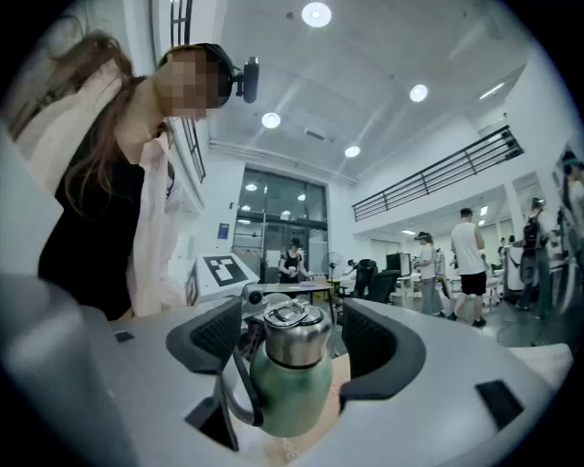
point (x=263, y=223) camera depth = 182 in
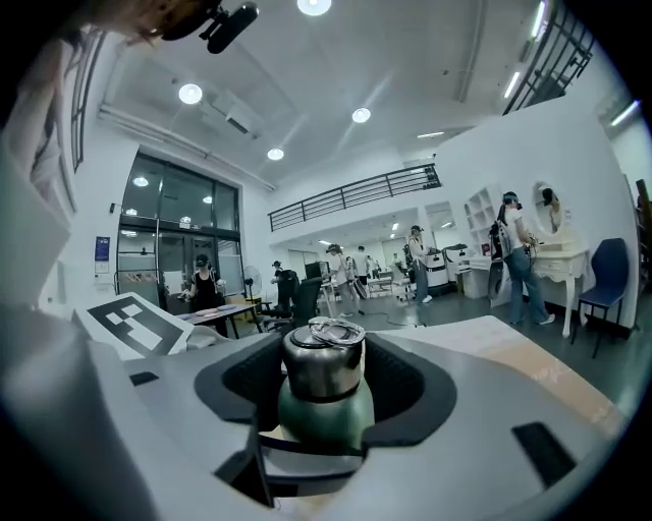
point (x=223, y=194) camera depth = 177 in
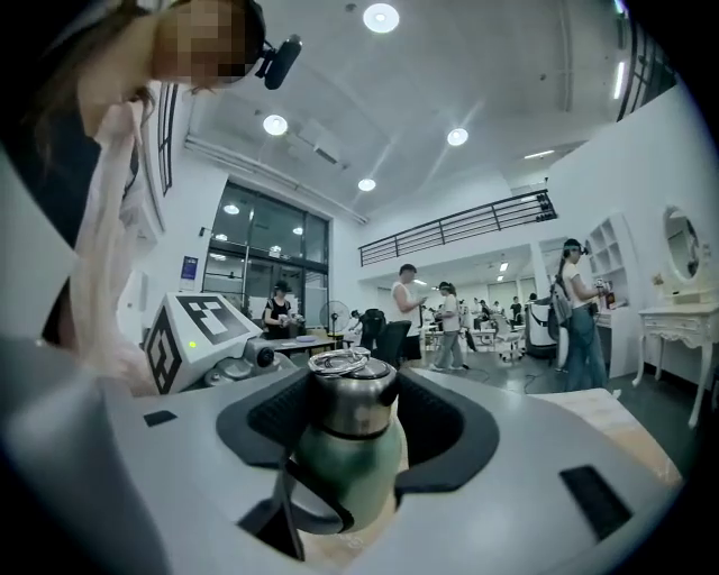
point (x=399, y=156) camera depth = 162 in
